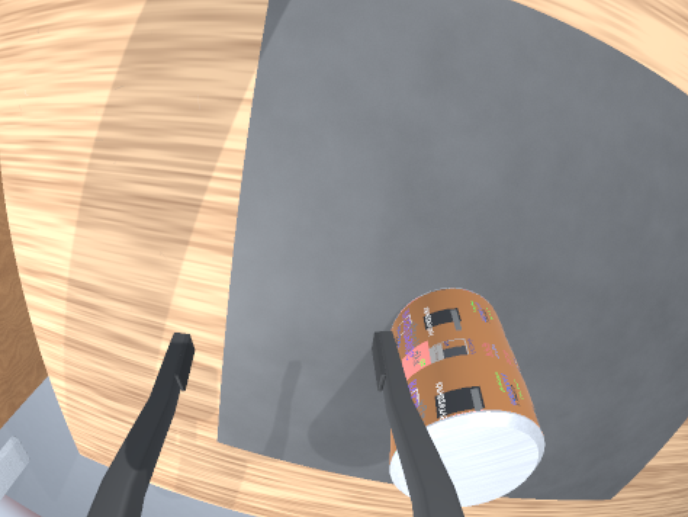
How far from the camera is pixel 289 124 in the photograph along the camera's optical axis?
205mm

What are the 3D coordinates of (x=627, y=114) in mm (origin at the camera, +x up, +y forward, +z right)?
(86, 183, 173)

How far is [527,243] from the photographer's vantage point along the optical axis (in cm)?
22.3

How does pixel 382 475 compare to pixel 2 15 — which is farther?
pixel 382 475

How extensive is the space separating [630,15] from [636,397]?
0.296m

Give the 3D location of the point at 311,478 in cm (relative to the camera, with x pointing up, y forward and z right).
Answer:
(-21.3, 33.9, -2.6)

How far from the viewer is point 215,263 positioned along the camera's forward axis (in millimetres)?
246

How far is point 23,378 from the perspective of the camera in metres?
0.431

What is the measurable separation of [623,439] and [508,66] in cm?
35.1

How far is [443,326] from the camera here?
20.1cm

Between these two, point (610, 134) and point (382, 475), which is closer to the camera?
point (610, 134)

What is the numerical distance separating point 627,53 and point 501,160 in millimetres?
111

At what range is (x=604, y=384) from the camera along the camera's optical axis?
26.5 cm

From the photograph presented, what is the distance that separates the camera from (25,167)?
0.223 m

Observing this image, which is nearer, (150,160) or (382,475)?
(150,160)

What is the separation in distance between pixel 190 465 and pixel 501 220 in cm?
37.4

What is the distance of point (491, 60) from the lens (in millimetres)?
182

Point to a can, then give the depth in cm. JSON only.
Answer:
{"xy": [468, 394], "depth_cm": 15.3}
